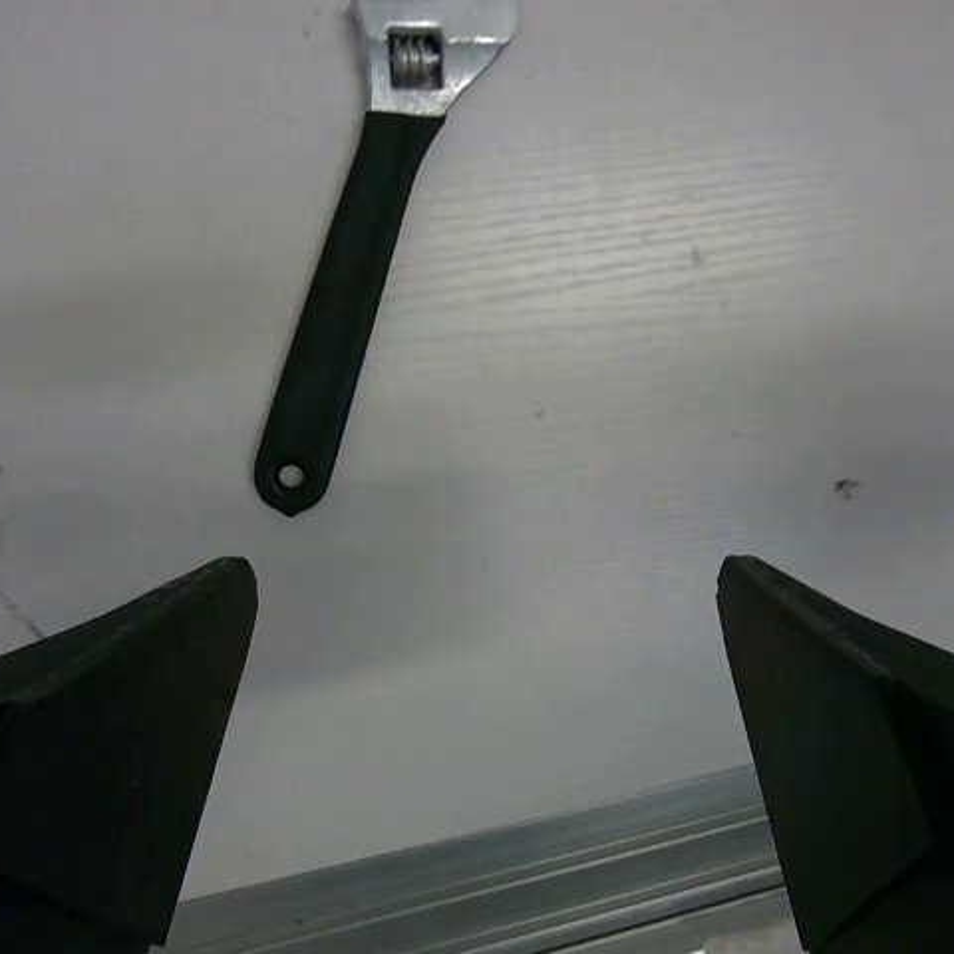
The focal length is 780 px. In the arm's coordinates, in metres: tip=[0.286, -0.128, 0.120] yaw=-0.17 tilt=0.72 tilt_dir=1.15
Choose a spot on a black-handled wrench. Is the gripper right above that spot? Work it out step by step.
Black-handled wrench: pixel (432, 48)
Spot straight below the gripper: (423, 468)
Error right in the picture ≈ 0.004 m
Error up in the picture ≈ 0.129 m
Picture right, in the arm's axes = (cos(yaw), sin(yaw)) = (cos(-0.17), sin(-0.17)) = (0.986, -0.169)
Picture up, in the arm's axes = (-sin(yaw), cos(yaw)) = (0.169, 0.986)
Move = error right · picture right + error up · picture up = 0.004 · (0.986, -0.169) + 0.129 · (0.169, 0.986) = (0.026, 0.127) m
Goal = tip + move = (0.286, -0.128) + (0.026, 0.127) = (0.312, -0.001) m
Distance to move = √(0.026² + 0.127²) = 0.130 m
Lined up (within 0.02 m)? 0.130 ≥ 0.02, so no
